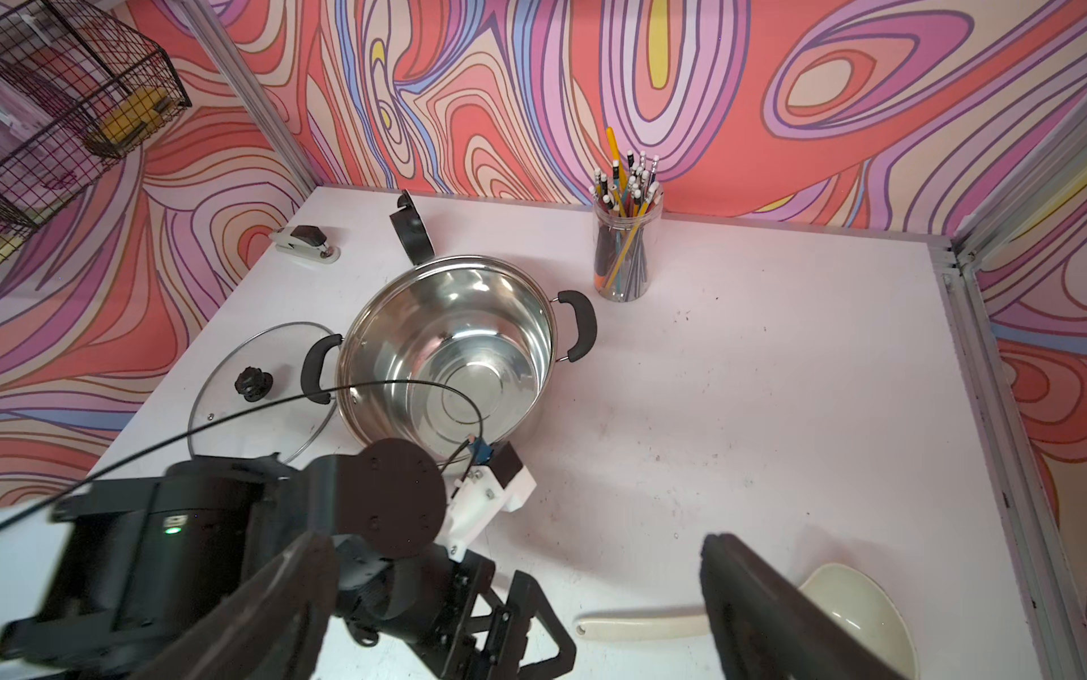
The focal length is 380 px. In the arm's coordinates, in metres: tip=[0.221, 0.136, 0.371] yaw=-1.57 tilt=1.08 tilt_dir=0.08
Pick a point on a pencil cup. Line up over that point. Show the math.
Pencil cup: at (624, 237)
Where the gripper would land: (577, 607)
Offset right in the picture ≈ 0.089 m
Offset up in the picture ≈ 0.361 m
Picture right, in the arm's axes = (cos(yaw), sin(yaw)) = (cos(-1.57), sin(-1.57)) = (0.001, -1.000)
Picture up, in the arm's axes = (-sin(yaw), cos(yaw)) = (1.000, 0.001)
Move = offset right × picture right + offset up × picture up = 0.089 × (0.001, -1.000) + 0.361 × (1.000, 0.001) = (0.361, -0.089) m
New position = tip + move = (0.221, 0.136) + (0.361, -0.089) = (0.582, 0.047) m
Length of the move = √(0.361² + (-0.089)²) = 0.372 m
Lined up before the move (within 0.02 m)? 0.372 ≥ 0.02, so no
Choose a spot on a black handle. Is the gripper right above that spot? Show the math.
Black handle: at (315, 357)
Where the gripper would land: (577, 607)
Offset right in the picture ≈ -0.290 m
Offset up in the picture ≈ 0.227 m
Picture right, in the arm's axes = (cos(yaw), sin(yaw)) = (cos(-1.57), sin(-1.57)) = (0.001, -1.000)
Picture up, in the arm's axes = (-sin(yaw), cos(yaw)) = (1.000, 0.001)
Move = offset right × picture right + offset up × picture up = -0.290 × (0.001, -1.000) + 0.227 × (1.000, 0.001) = (0.227, 0.290) m
New position = tip + move = (0.221, 0.136) + (0.227, 0.290) = (0.448, 0.426) m
Length of the move = √(0.227² + 0.290²) = 0.368 m
Lined up (within 0.02 m)? 0.368 ≥ 0.02, so no
